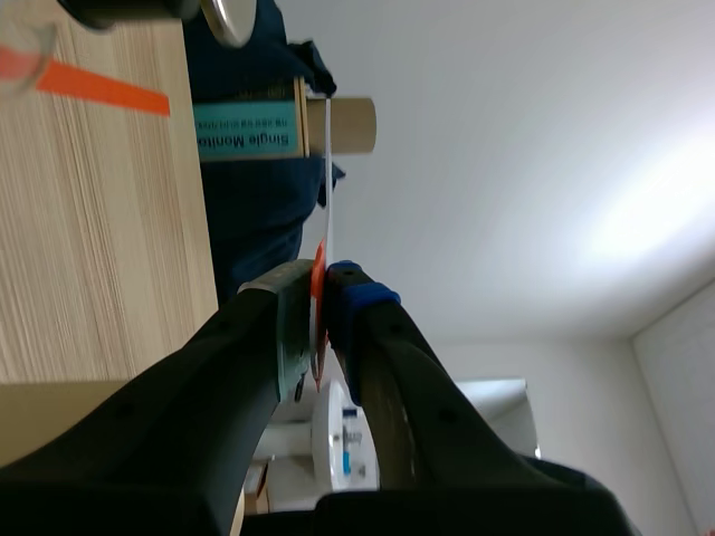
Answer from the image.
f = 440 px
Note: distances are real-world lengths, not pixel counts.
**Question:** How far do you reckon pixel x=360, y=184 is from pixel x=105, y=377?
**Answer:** A string stretched from pixel x=360, y=184 to pixel x=105, y=377 would measure 47.4 in.

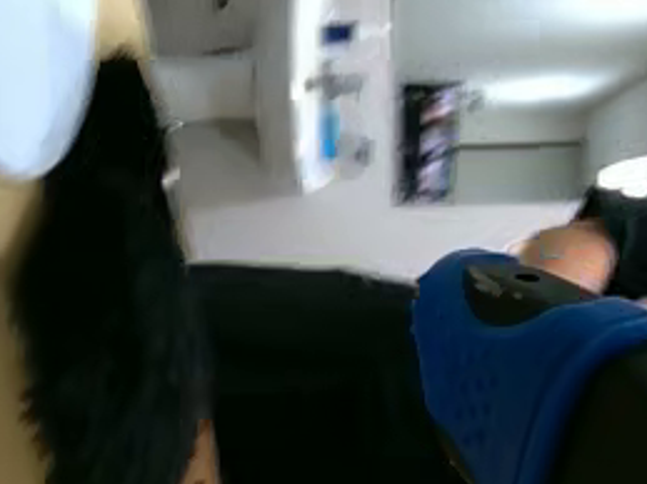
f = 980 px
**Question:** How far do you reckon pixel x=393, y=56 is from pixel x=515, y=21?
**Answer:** A string stretched from pixel x=393, y=56 to pixel x=515, y=21 would measure 13.3 in.

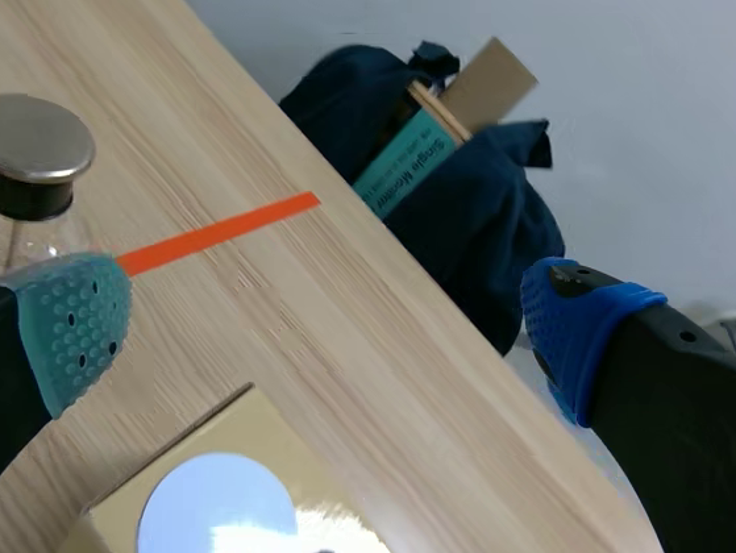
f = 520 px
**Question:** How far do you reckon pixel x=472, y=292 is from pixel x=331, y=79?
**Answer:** A string stretched from pixel x=472, y=292 to pixel x=331, y=79 would measure 13.4 in.

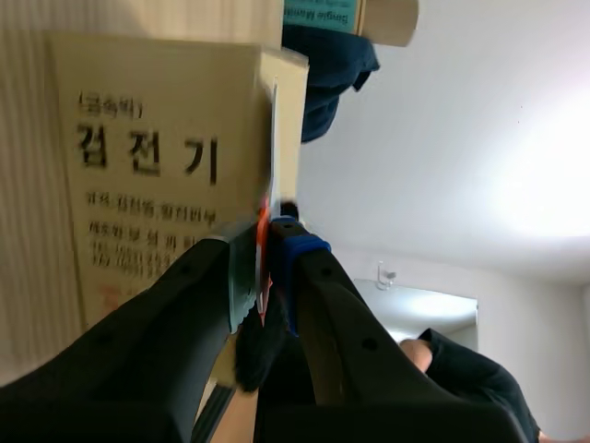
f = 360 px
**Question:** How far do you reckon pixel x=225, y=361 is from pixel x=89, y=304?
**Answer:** A string stretched from pixel x=225, y=361 to pixel x=89, y=304 would measure 3.5 in.

